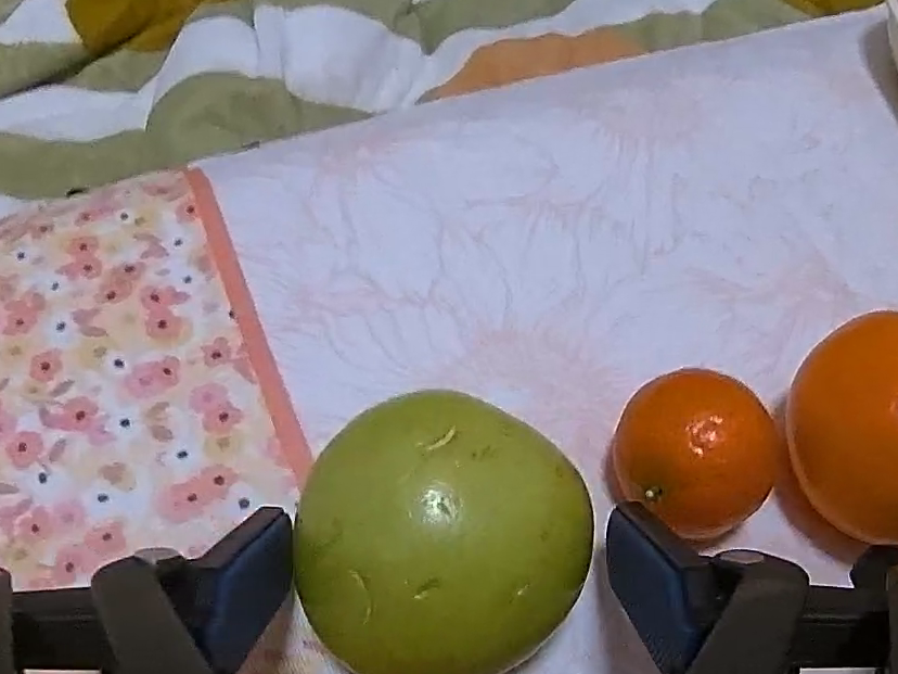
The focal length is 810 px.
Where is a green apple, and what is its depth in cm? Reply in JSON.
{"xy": [446, 525], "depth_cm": 12.3}
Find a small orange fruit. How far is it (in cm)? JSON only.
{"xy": [693, 443], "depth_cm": 16.2}
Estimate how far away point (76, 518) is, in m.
0.165
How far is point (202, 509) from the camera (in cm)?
17.1
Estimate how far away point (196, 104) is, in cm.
43.9
